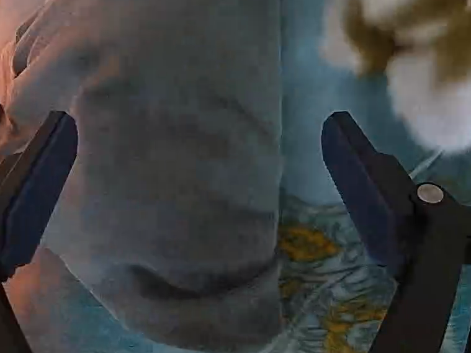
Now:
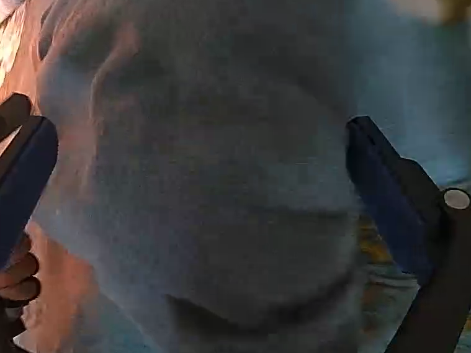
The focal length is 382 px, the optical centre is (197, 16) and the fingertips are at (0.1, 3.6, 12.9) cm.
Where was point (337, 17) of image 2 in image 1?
[280, 62]
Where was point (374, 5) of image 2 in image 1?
[310, 54]
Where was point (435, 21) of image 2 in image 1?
[358, 71]
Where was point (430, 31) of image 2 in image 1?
[353, 79]
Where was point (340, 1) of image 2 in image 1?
[283, 48]
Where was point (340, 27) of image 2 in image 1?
[281, 70]
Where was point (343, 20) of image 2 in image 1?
[283, 64]
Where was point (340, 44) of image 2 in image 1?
[279, 83]
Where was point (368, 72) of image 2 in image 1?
[298, 107]
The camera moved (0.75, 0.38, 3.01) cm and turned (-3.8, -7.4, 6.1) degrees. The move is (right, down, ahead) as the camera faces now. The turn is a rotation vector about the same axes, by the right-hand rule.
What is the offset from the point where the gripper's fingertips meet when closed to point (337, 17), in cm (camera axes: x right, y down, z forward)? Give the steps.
In image 1: (280, 62)
Lens distortion: small
With the camera's turn undone = (280, 62) rotated by (3.8, 7.4, -6.1) degrees = (336, 26)
Disparity in y = 26 - 17 = 9 px, too small to triangulate
Depth ≈ 13.5 cm
Right of the camera ≈ 5.2 cm
Down from the camera ≈ 0.0 cm
From the fingertips = (right, down, depth) - fingertips = (5.2, 0.0, 13.5) - (0.1, 3.6, 12.9) = (5.1, -3.6, 0.6) cm
Between the fingers? no
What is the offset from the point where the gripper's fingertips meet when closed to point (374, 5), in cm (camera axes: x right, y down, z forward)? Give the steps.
In image 1: (310, 54)
Lens distortion: too large to triangulate
Depth ≈ 13.2 cm
Right of the camera ≈ 6.6 cm
Down from the camera ≈ -0.4 cm
From the fingertips = (right, down, depth) - fingertips = (6.6, -0.4, 13.2) - (0.1, 3.6, 12.9) = (6.5, -4.0, 0.3) cm
Between the fingers? no
